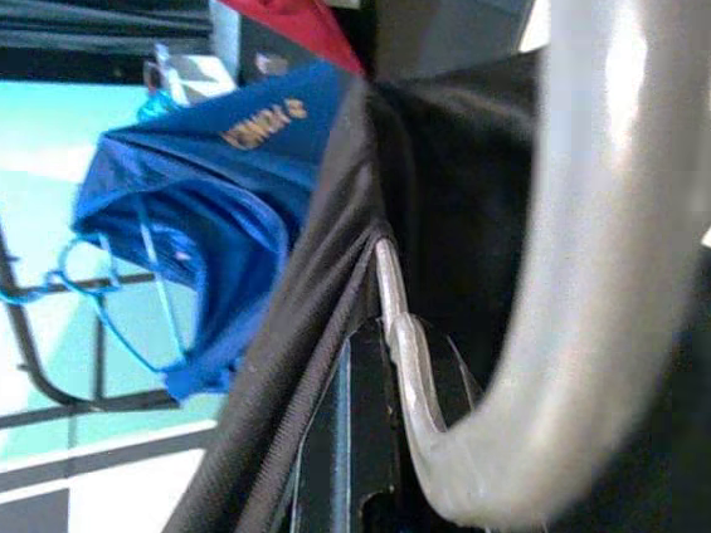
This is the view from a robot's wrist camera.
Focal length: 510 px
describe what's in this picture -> A curved silver-grey part sits up close against dark fabric, with a blue cloth item with lettering, light blue cords or wire, and black bars behind it.
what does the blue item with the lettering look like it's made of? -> Fabric
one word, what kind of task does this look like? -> Laundry
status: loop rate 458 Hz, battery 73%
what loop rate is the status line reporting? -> The loop rate is 458 Hz.
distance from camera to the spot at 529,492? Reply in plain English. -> The spot at 529,492 is at a depth of 0.060m.
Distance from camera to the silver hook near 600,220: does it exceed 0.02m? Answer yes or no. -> yes
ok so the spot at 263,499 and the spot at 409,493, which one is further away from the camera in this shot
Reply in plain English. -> Looking at the spot at 263,499 and the spot at 409,493, the one further back is the spot at 263,499.
